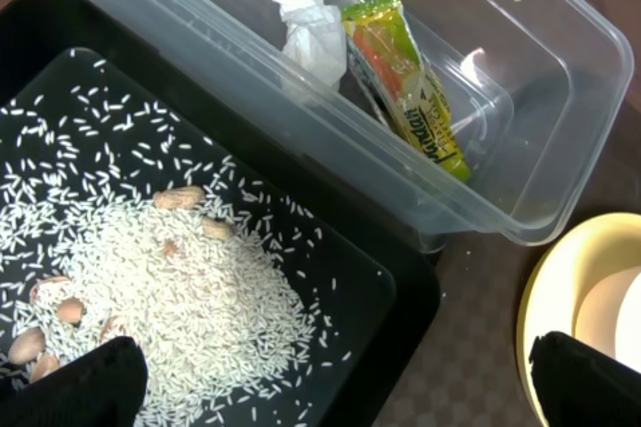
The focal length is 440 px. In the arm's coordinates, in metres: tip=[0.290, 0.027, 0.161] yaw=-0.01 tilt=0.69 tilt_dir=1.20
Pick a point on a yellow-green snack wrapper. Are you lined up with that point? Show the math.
Yellow-green snack wrapper: at (392, 71)
Going straight down, the gripper lands at: (250, 311)
Offset right in the picture ≈ 0.080 m
Offset up in the picture ≈ 0.150 m
Picture right, in the arm's axes = (cos(yaw), sin(yaw)) = (cos(-0.01), sin(-0.01)) = (1.000, -0.010)
Picture up, in the arm's axes = (-sin(yaw), cos(yaw)) = (0.010, 1.000)
Move = offset right × picture right + offset up × picture up = 0.080 × (1.000, -0.010) + 0.150 × (0.010, 1.000) = (0.082, 0.149) m
Goal = tip + move = (0.290, 0.027) + (0.082, 0.149) = (0.372, 0.176) m
Length of the move = √(0.082² + 0.149²) = 0.170 m
Lined up (within 0.02 m)? 0.170 ≥ 0.02, so no
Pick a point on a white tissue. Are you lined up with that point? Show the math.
White tissue: at (315, 47)
Going straight down, the gripper lands at: (250, 311)
Offset right in the picture ≈ 0.025 m
Offset up in the picture ≈ 0.151 m
Picture right, in the arm's axes = (cos(yaw), sin(yaw)) = (cos(-0.01), sin(-0.01)) = (1.000, -0.010)
Picture up, in the arm's axes = (-sin(yaw), cos(yaw)) = (0.010, 1.000)
Move = offset right × picture right + offset up × picture up = 0.025 × (1.000, -0.010) + 0.151 × (0.010, 1.000) = (0.027, 0.151) m
Goal = tip + move = (0.290, 0.027) + (0.027, 0.151) = (0.317, 0.178) m
Length of the move = √(0.027² + 0.151²) = 0.153 m
Lined up (within 0.02 m)? 0.153 ≥ 0.02, so no
